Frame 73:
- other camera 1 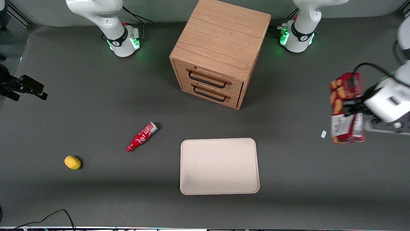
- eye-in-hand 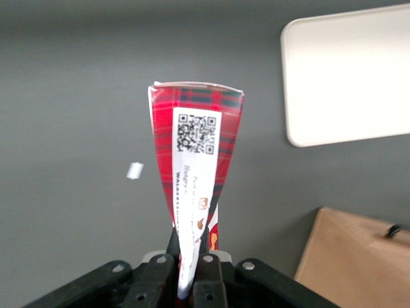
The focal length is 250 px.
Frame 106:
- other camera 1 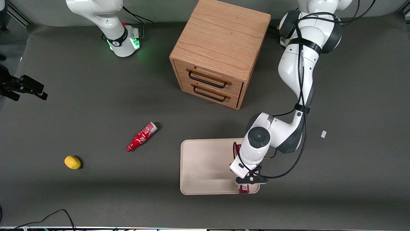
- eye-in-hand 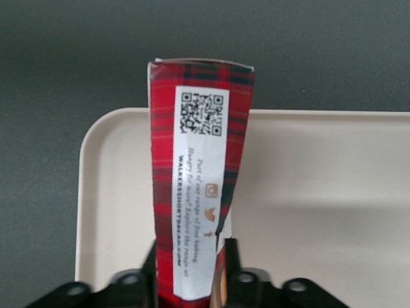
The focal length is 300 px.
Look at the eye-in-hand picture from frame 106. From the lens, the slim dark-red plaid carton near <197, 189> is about 11.7 cm away.
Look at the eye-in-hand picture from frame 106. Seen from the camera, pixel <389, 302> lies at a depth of 21.6 cm.
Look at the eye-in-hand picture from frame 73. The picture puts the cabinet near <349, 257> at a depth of 42.9 cm.
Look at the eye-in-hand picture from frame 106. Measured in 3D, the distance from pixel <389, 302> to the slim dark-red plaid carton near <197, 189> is 19.5 cm.
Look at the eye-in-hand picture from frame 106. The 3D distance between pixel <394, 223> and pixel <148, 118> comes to 20.1 cm.
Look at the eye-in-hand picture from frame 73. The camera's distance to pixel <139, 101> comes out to 53.9 cm.
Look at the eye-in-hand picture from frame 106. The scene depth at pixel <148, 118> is 22.8 cm.
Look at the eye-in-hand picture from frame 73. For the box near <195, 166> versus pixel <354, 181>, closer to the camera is the box near <195, 166>.
